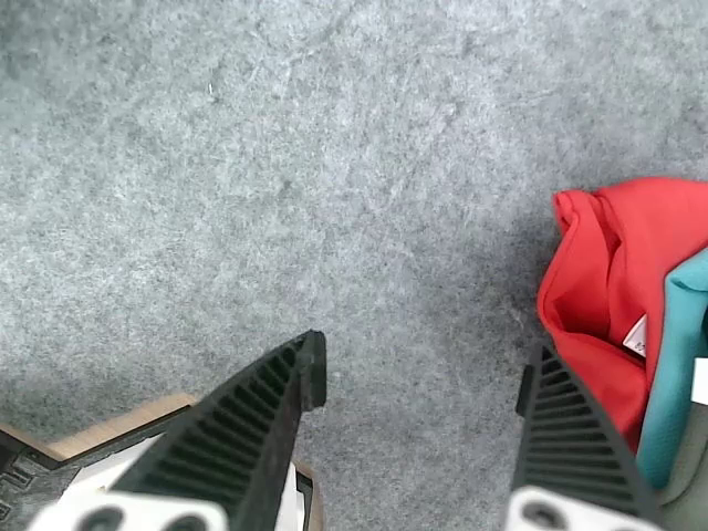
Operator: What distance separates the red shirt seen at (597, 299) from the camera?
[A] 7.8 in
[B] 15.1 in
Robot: [A] 7.8 in
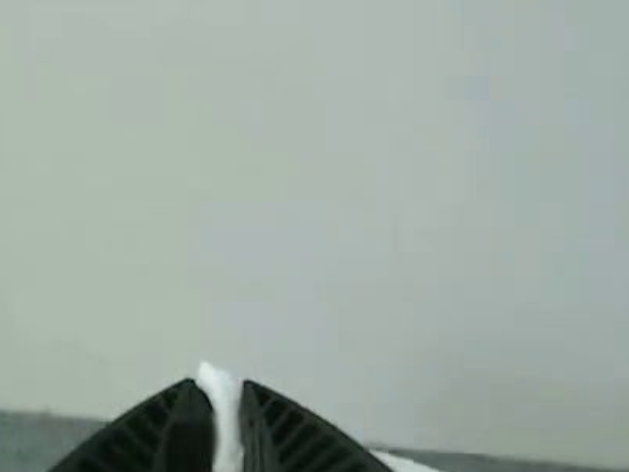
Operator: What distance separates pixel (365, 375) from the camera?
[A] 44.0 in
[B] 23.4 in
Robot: [B] 23.4 in
